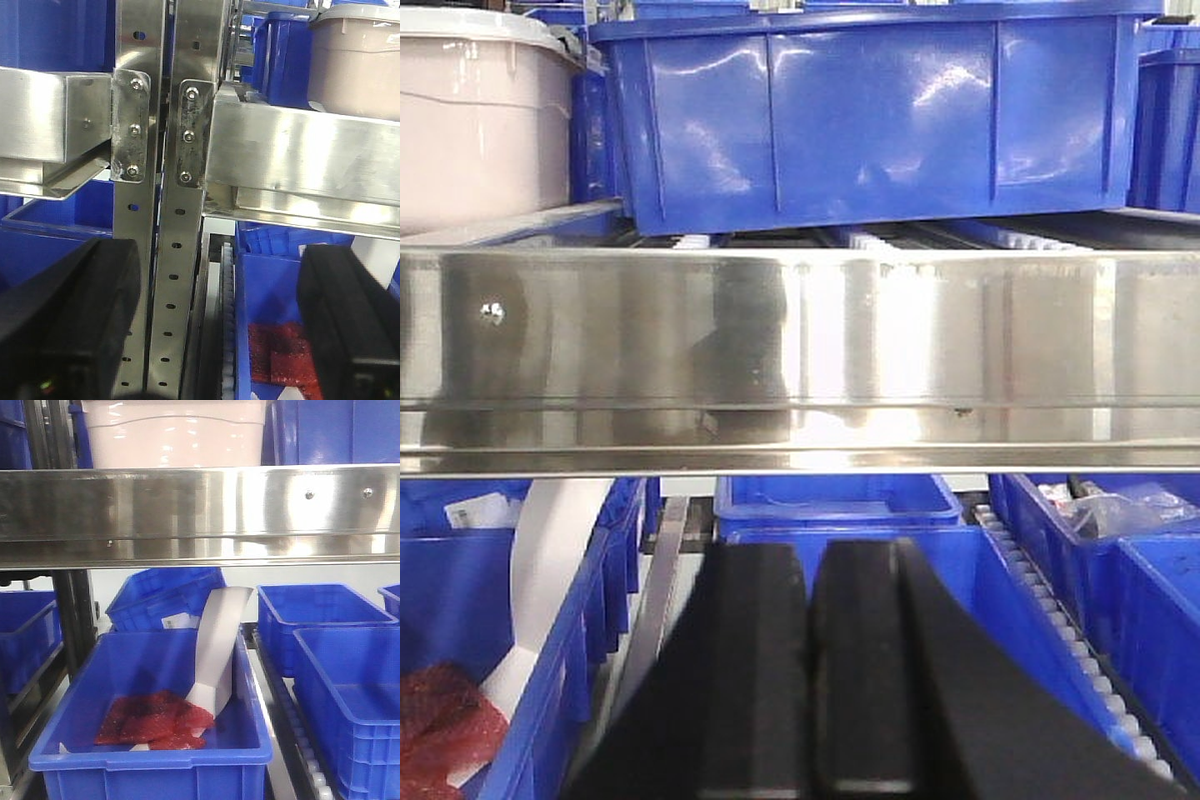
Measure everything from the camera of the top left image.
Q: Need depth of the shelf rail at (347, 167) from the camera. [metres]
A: In this image, the depth of the shelf rail at (347, 167) is roughly 0.338 metres.
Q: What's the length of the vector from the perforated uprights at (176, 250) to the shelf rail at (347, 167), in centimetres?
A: A straight line from the perforated uprights at (176, 250) to the shelf rail at (347, 167) would be 24.4 centimetres long.
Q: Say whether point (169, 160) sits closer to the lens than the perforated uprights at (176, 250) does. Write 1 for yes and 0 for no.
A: 1
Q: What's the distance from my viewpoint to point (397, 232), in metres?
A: Point (397, 232) lies at roughly 0.360 metres from the camera.
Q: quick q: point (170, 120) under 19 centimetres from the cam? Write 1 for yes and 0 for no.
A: 0
